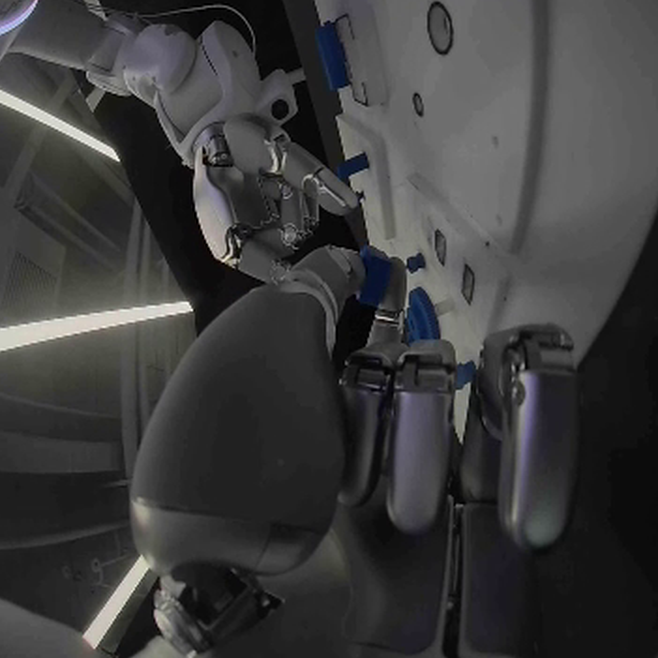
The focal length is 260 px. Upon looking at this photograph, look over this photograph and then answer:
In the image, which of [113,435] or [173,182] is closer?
[173,182]

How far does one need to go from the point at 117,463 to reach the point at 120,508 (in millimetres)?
340

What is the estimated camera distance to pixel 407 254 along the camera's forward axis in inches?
11.35

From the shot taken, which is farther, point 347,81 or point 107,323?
point 107,323

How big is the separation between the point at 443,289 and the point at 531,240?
0.410 feet

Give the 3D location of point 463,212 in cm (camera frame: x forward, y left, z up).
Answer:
(14.8, -8.9, 6.1)

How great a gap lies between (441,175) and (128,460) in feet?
8.044

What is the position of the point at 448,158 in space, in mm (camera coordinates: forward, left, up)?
(128, -72, 80)

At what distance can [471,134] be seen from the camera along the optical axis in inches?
3.94

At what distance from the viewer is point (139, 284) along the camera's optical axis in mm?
2054

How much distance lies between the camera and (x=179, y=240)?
123.9 cm

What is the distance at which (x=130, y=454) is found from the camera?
5.357 feet

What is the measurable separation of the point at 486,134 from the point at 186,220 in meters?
1.458

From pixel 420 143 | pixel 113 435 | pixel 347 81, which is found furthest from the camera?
pixel 113 435

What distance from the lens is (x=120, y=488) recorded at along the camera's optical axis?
5.521 feet

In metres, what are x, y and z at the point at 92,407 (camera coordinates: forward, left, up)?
(1.704, 2.173, -0.606)

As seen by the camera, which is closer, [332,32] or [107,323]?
[332,32]

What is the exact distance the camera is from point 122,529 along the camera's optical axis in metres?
1.569

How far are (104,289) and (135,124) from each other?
1651 mm

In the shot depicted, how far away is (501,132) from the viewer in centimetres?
8.1

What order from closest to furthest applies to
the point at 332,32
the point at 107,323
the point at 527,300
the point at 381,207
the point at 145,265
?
the point at 527,300 → the point at 332,32 → the point at 381,207 → the point at 107,323 → the point at 145,265

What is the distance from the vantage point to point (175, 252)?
1.257 m

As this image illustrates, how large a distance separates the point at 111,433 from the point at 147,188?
6.190 feet
